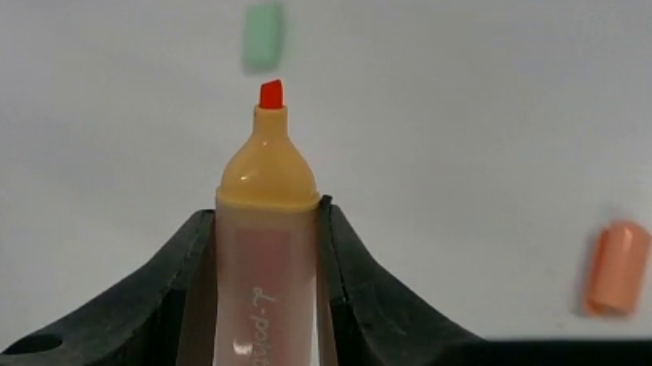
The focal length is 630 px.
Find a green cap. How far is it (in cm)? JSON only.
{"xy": [264, 34], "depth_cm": 40.8}
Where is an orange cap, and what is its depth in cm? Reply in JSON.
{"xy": [619, 266], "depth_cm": 27.9}
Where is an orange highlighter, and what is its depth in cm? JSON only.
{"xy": [264, 314], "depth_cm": 14.5}
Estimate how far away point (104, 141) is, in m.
0.439
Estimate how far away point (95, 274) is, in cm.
41.0
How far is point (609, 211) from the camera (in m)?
0.301
